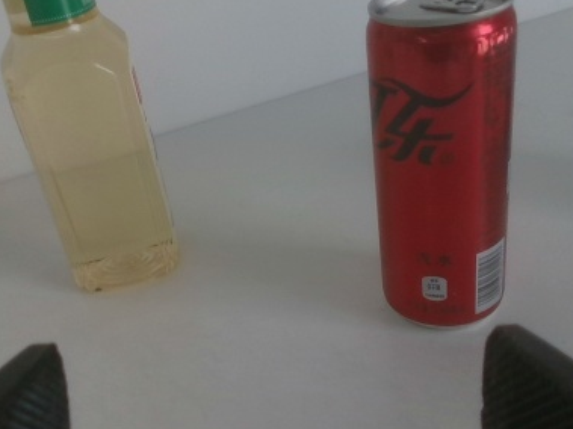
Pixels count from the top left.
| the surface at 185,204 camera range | 45.6 centimetres |
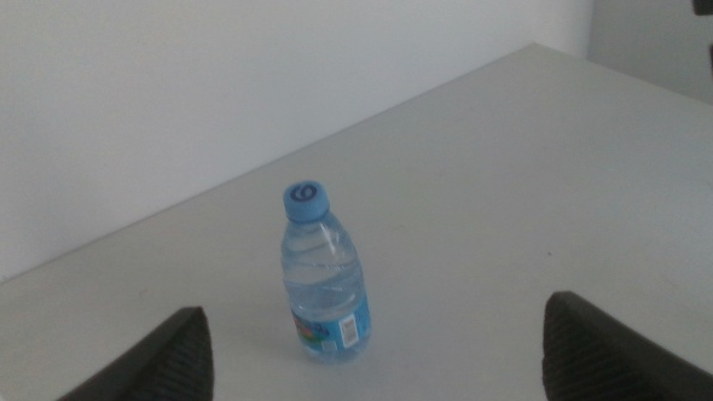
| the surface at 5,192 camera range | 56.7 centimetres |
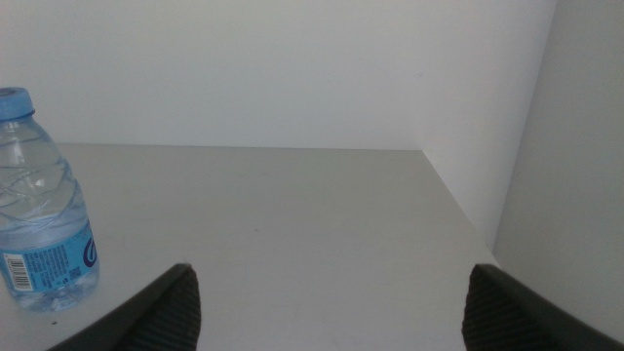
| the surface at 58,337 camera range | 31.5 centimetres |
